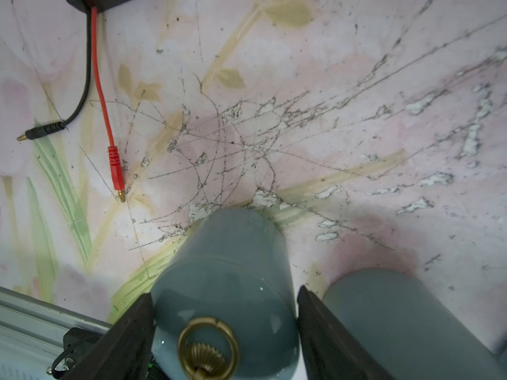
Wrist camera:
The gripper's vertical error to the sage green canister at pixel (222, 284), expressed in its own frame, is 1.4 centimetres up.
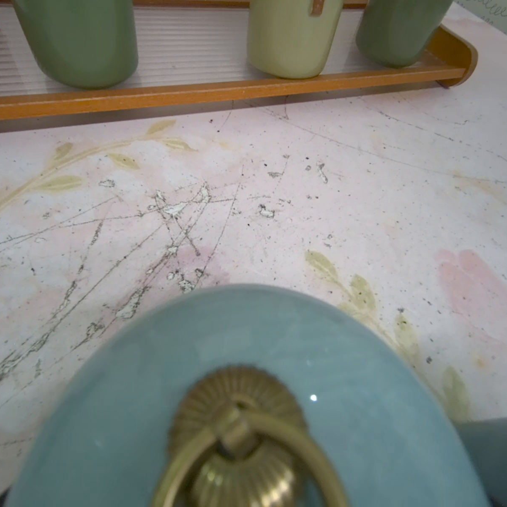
The gripper's vertical error to the sage green canister at pixel (80, 34), expressed in its own frame, is 11.9 centimetres up.
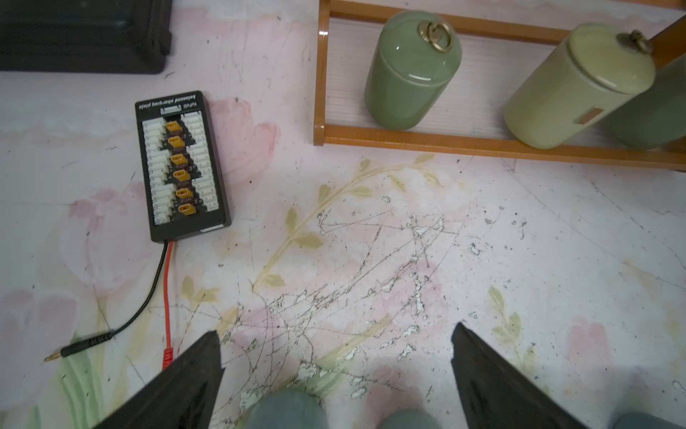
The gripper's vertical error to the black case at pixel (113, 36), expressed in its own frame, is 12.2 centimetres up.
